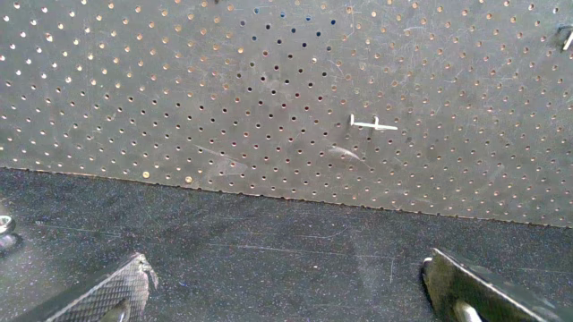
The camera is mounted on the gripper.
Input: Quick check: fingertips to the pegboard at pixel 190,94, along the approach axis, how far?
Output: approx. 250mm
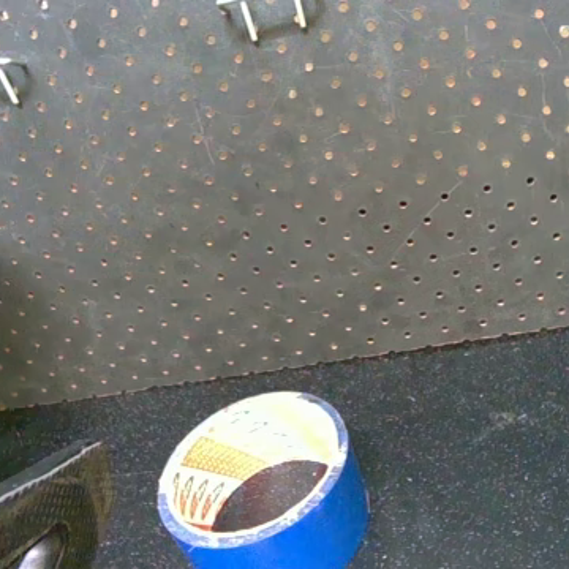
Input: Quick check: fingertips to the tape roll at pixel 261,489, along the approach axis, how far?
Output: approx. 127mm
